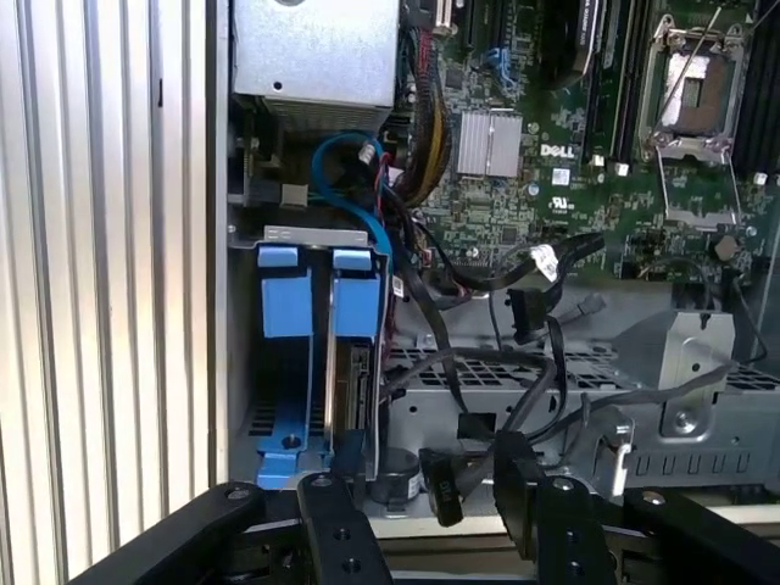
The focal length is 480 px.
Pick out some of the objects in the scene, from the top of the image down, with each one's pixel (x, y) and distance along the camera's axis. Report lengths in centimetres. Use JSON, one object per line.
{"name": "black RAM slot", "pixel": [468, 18], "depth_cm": 31.6}
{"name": "black RAM slot", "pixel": [638, 42], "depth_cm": 33.2}
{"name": "silver heat sink", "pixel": [318, 66], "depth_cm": 18.5}
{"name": "metal CPU socket", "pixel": [694, 82], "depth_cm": 35.1}
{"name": "black RAM slot", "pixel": [595, 115], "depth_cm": 33.8}
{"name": "green motherboard", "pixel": [567, 182], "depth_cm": 35.4}
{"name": "blue cable", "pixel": [322, 185], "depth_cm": 26.6}
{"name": "black cable", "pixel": [389, 195], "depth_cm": 26.3}
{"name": "black cable", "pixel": [577, 248], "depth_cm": 35.7}
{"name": "black cable", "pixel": [417, 289], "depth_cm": 25.1}
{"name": "black cable", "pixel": [555, 328], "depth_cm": 31.2}
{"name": "black cable", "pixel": [512, 357], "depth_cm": 34.5}
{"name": "black cable", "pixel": [650, 396], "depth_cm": 26.9}
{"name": "black cable", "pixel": [585, 411], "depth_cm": 25.6}
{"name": "black cable", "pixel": [472, 477], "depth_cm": 17.5}

